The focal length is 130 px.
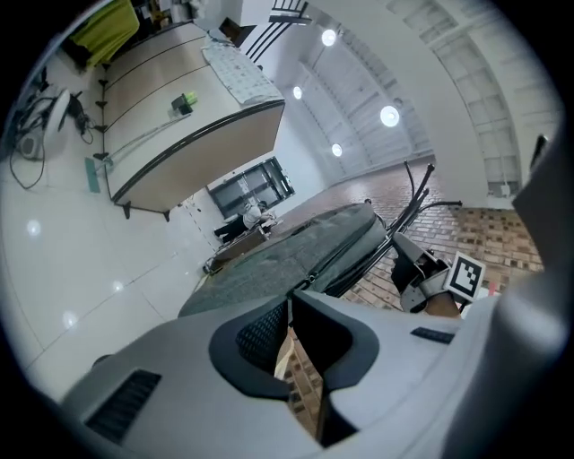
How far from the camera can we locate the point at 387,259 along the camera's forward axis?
815 millimetres

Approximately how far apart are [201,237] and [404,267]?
2.86 metres

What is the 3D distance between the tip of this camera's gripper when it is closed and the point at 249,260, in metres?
0.12

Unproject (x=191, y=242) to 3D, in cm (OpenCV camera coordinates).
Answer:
(-155.6, 24.8, 190.3)

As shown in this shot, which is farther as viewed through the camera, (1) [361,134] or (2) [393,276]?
(1) [361,134]

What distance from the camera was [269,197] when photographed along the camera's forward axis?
5.23 metres

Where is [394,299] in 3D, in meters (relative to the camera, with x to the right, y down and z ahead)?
(0.555, 0.382, 0.551)

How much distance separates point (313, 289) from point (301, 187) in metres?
5.49

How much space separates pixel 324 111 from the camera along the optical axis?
416.4 centimetres

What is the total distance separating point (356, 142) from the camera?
13.174 feet

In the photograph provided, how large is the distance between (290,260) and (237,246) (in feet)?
5.76

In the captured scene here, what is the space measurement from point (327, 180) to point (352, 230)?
5.93m

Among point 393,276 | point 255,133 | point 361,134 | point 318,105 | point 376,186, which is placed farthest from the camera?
point 318,105

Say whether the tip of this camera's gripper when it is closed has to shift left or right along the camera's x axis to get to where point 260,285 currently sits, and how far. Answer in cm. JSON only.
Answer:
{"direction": "left", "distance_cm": 4.1}

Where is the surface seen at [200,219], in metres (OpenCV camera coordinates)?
(-2.005, -0.182, 2.778)

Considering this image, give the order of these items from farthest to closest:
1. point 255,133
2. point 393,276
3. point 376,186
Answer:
1. point 376,186
2. point 255,133
3. point 393,276

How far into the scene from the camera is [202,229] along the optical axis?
258.6 cm

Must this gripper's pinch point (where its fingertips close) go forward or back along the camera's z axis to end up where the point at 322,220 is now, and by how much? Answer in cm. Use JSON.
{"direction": "forward", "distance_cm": 14.8}

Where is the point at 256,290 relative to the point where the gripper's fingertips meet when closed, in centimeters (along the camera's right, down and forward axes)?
(-4.5, 2.2, 4.1)

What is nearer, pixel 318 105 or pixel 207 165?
pixel 207 165

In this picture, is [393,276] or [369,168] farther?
[369,168]

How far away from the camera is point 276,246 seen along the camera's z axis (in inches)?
8.85

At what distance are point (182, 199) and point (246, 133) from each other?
1200 mm

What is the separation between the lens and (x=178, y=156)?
2.787 ft

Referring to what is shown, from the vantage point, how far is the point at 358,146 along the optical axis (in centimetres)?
405.7

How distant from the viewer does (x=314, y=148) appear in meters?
5.17

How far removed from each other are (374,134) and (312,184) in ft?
9.56
